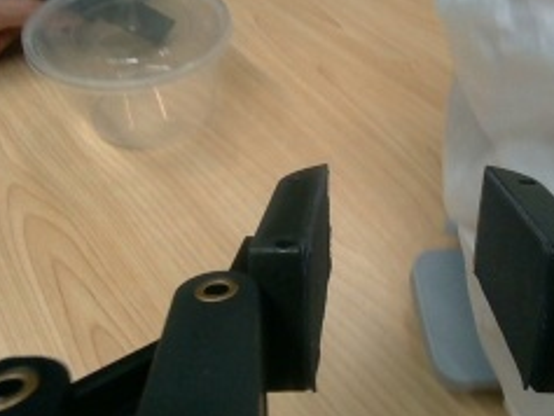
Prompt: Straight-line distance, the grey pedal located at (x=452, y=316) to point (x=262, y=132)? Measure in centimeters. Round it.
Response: Around 19 cm, point to point.

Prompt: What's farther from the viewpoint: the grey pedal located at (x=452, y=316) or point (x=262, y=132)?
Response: Point (x=262, y=132) is more distant.

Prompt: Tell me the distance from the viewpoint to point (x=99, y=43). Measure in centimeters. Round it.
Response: 36 cm from the camera.

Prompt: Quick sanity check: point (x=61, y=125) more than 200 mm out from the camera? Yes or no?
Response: yes

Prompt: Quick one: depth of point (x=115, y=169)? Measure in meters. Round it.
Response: It's about 0.34 m away.

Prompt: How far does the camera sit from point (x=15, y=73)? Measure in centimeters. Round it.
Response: 40 cm, roughly.

